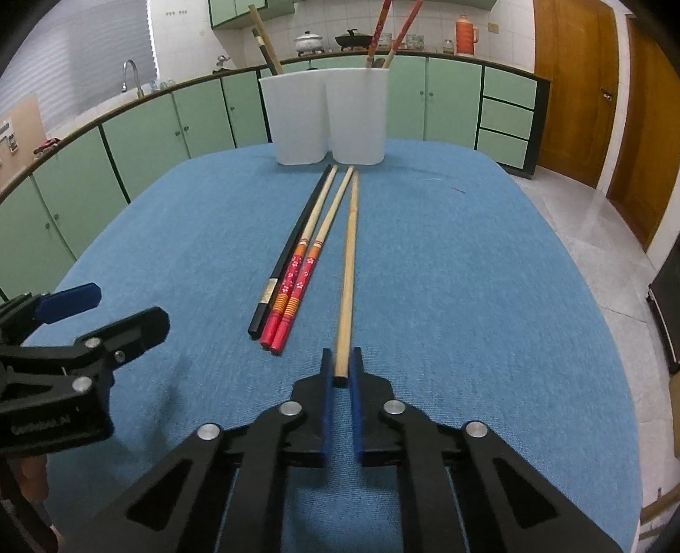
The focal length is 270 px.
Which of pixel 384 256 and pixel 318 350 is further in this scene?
pixel 384 256

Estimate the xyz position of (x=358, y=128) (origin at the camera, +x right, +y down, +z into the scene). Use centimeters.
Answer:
(2.1, -16.9, 27.0)

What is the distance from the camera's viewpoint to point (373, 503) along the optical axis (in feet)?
0.249

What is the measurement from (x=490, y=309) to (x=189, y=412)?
0.576 feet

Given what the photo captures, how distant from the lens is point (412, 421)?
0.069 m

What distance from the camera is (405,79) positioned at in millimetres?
1376

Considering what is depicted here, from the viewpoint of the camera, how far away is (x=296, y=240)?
19.7 cm

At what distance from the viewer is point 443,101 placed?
1.383 m

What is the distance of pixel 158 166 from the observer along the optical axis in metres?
1.161

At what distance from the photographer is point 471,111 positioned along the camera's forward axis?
4.426ft

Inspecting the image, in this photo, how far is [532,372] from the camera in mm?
107

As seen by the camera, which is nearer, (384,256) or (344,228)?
(384,256)

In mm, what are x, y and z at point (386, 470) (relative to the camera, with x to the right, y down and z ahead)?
(19, 78, 86)

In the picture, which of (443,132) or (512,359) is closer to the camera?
(512,359)

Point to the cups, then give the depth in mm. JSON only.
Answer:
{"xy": [358, 118], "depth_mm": 262}

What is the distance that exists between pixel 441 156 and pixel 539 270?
0.764 ft

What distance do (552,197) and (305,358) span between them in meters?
1.941

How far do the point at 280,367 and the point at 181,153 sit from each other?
167.5 centimetres
